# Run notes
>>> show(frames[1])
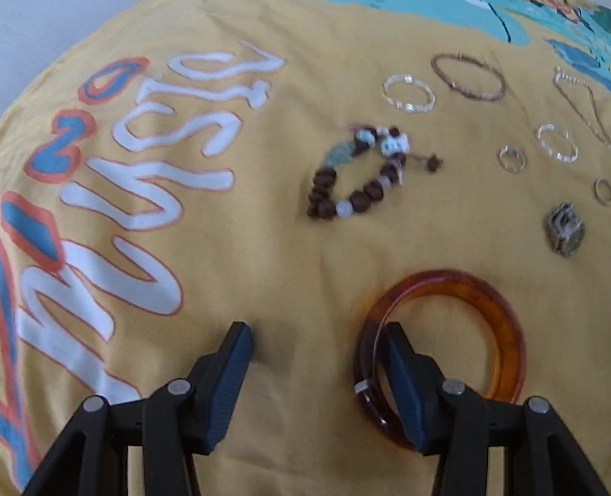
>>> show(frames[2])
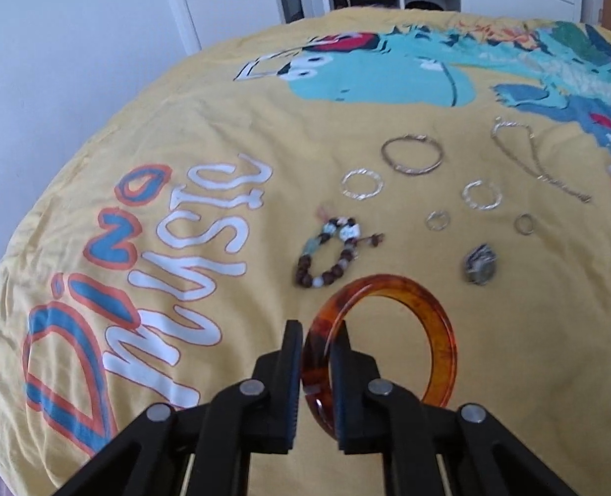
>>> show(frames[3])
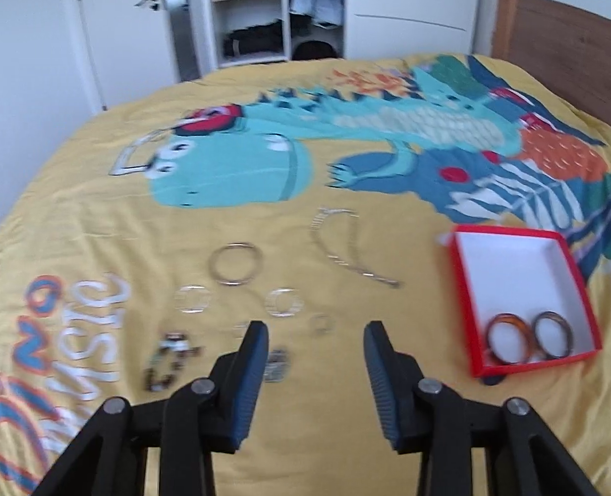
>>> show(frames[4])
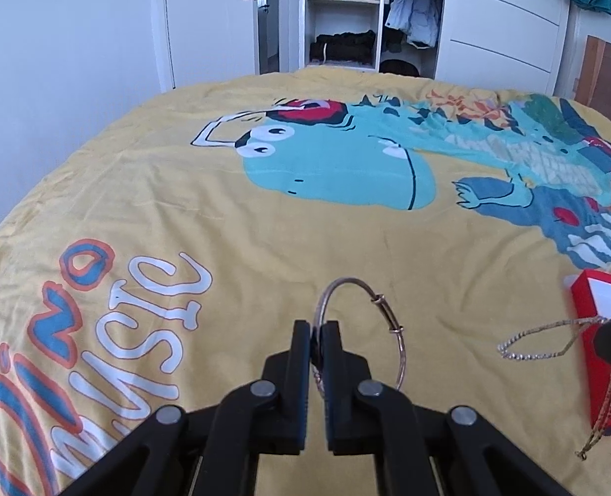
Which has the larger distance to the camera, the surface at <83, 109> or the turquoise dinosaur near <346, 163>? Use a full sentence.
From the camera's viewpoint, the farther of the surface at <83, 109> and the turquoise dinosaur near <346, 163> is the surface at <83, 109>.
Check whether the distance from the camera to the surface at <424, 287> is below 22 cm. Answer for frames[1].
yes
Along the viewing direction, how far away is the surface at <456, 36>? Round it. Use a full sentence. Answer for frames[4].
The camera is separated from the surface at <456, 36> by 105 cm.
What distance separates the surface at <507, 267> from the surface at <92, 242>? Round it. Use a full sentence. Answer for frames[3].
In the real scene, the surface at <507, 267> and the surface at <92, 242> are separated by 67 cm, point to point.
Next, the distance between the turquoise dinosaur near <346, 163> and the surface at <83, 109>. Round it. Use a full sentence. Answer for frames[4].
The turquoise dinosaur near <346, 163> and the surface at <83, 109> sit about 161 cm from each other.
